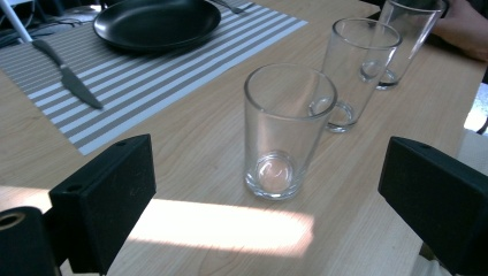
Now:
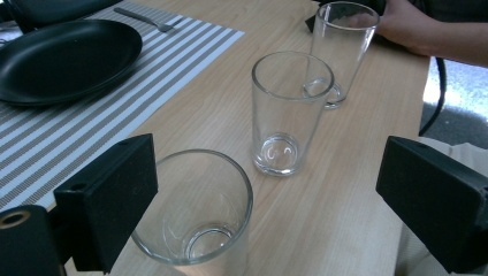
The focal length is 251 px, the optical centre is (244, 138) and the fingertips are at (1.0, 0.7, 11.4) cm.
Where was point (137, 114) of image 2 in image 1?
[212, 70]
